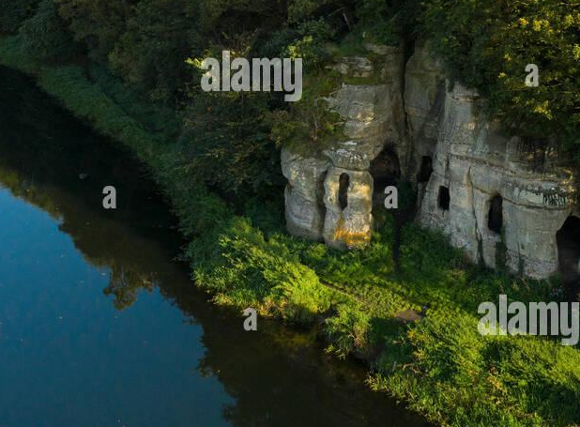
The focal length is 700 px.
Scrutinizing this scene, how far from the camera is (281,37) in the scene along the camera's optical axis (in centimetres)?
2820

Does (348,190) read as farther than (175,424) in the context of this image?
Yes

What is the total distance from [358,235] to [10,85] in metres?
37.2

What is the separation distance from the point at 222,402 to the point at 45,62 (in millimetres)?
40142

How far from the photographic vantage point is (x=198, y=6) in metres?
35.4

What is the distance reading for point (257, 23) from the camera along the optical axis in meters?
33.6

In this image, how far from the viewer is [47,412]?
859 inches

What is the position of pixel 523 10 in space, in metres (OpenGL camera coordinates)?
(7.37, 6.41, -21.91)

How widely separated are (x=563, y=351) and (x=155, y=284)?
15298 mm

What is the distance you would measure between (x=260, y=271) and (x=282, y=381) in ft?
15.0

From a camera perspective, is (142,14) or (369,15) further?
(142,14)

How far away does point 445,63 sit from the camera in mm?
25579

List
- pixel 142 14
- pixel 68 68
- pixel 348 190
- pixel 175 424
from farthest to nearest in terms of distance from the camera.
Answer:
pixel 68 68 → pixel 142 14 → pixel 348 190 → pixel 175 424

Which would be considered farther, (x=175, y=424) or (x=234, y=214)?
(x=234, y=214)

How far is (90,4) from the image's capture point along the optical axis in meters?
44.4

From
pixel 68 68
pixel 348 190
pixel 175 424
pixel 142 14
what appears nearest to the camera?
pixel 175 424

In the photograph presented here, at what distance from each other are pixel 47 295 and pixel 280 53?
1341 centimetres

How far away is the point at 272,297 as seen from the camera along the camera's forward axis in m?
25.7

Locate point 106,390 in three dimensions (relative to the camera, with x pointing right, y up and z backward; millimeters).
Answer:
(-5862, -5576, -22895)

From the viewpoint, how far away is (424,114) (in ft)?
90.9

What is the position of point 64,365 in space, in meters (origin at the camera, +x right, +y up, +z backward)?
(-7.58, -5.03, -23.91)

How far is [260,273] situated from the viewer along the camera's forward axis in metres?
26.6

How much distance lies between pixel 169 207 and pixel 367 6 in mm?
14457
